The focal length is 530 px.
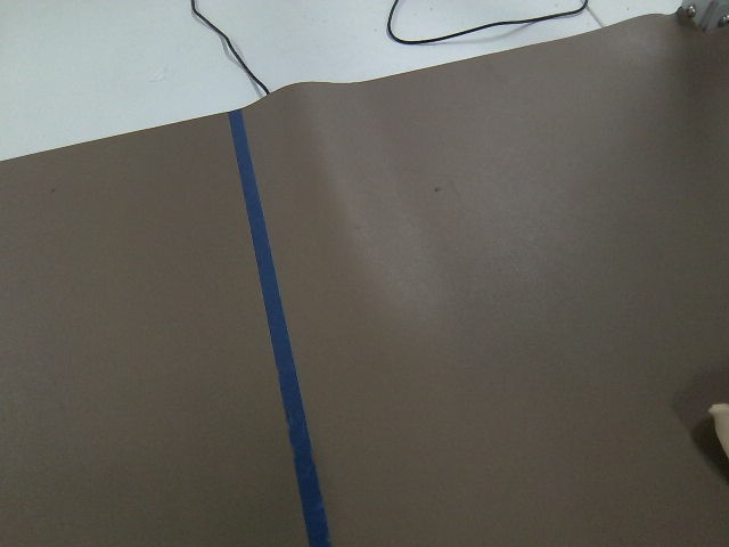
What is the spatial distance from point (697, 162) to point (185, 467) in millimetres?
367

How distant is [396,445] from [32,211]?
0.288 metres

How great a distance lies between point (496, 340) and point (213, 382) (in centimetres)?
15.7

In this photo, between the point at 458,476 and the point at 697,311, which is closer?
the point at 458,476

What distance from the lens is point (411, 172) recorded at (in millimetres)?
358

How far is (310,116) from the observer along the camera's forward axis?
0.387 metres

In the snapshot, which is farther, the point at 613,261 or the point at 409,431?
the point at 613,261

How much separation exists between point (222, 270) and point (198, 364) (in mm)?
61

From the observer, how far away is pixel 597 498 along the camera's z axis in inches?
9.90

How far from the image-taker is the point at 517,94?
39.2cm

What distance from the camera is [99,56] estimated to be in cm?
60.0

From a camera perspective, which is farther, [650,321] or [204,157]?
[204,157]

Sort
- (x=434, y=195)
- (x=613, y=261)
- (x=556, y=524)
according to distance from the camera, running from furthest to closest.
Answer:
1. (x=434, y=195)
2. (x=613, y=261)
3. (x=556, y=524)

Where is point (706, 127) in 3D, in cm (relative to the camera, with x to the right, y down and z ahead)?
(23.8, -10.4, 36.8)

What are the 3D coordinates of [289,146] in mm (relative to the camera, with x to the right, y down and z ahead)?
(-53, -92, 375)

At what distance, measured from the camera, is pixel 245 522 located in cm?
25.4

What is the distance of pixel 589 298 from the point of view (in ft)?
1.002

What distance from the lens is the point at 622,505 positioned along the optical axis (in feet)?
0.819

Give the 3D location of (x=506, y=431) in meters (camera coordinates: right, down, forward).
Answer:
(0.072, 0.079, 0.270)

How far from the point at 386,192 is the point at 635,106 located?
194mm

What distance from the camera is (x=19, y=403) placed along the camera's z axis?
0.289 m

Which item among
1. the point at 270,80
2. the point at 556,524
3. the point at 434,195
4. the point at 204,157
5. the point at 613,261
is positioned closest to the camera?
the point at 556,524

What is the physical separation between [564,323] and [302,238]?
16.4cm
